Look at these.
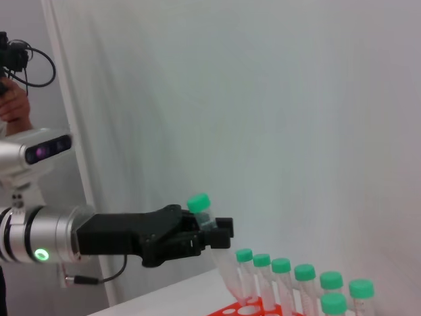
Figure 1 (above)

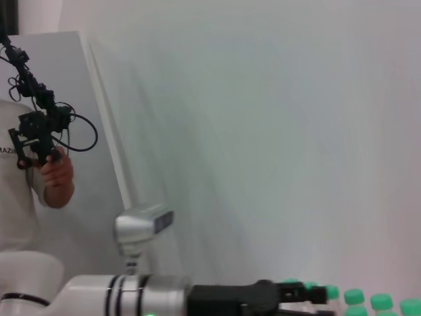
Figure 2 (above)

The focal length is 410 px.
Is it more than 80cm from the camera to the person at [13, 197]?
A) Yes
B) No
A
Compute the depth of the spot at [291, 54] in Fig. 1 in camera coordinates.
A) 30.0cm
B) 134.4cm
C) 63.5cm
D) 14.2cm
C
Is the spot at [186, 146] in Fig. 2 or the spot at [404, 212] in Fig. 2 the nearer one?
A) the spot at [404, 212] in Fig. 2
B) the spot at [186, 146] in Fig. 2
A
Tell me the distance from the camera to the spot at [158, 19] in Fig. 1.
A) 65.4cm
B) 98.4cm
B
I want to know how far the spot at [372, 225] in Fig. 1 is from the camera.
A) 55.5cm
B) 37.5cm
A
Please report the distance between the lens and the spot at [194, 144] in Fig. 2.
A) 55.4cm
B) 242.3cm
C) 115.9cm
C
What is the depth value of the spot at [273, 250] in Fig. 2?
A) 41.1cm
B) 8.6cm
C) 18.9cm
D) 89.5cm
D
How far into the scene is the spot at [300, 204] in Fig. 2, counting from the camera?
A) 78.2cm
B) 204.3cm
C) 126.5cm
A
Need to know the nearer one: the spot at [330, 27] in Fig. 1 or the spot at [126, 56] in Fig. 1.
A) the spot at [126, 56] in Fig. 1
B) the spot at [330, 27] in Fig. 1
B
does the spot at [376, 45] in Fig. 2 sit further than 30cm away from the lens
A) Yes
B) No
A
